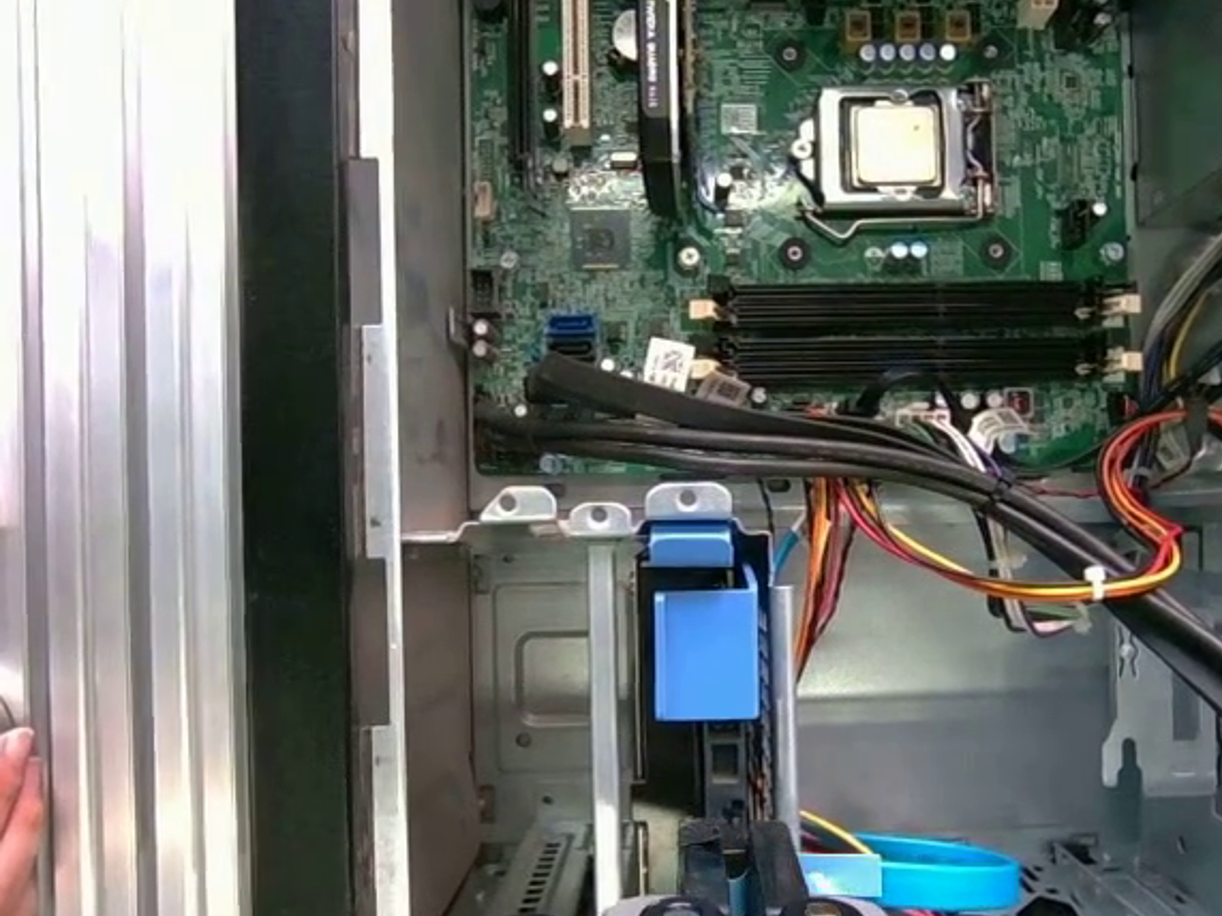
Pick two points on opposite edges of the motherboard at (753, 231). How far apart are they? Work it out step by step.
Actual span ≈ 24.4 cm
Opposite edges: (471, 231), (1126, 231)
Span in the image = 1126 − 471 = 655 px
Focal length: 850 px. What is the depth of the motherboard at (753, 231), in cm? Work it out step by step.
Depth = focal length × actual span / span in the image = 850 × 24.4 / 655 = 31.7 cm
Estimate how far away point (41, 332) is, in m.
0.323
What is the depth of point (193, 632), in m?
0.324
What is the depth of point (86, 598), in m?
0.323
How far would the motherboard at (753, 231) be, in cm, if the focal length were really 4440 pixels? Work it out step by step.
Depth = focal length × actual span / span in the image = 4440 × 24.4 / 655 = 165.4 cm
